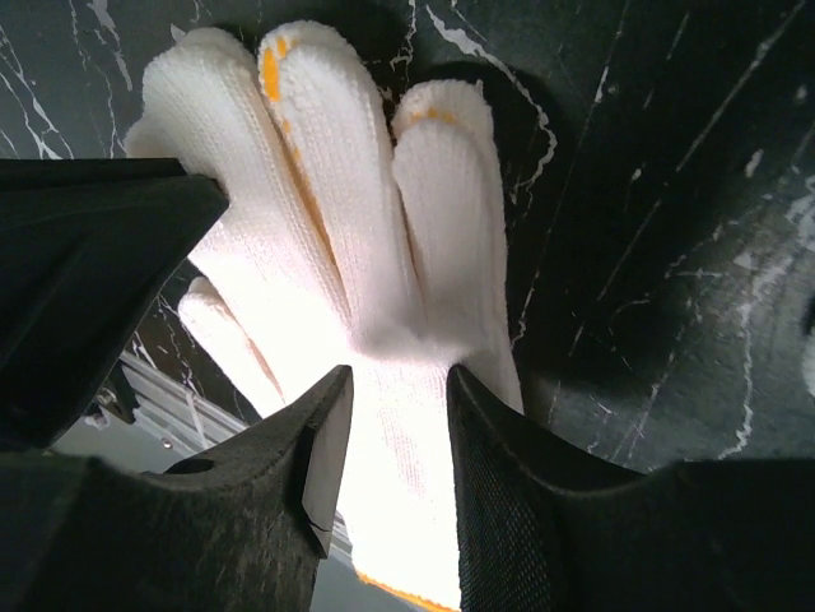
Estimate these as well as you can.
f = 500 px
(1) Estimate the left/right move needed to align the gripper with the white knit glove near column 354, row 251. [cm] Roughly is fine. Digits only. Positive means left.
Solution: 1
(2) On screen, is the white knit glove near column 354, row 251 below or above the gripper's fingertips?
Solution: above
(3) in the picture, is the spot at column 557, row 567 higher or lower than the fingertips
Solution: lower
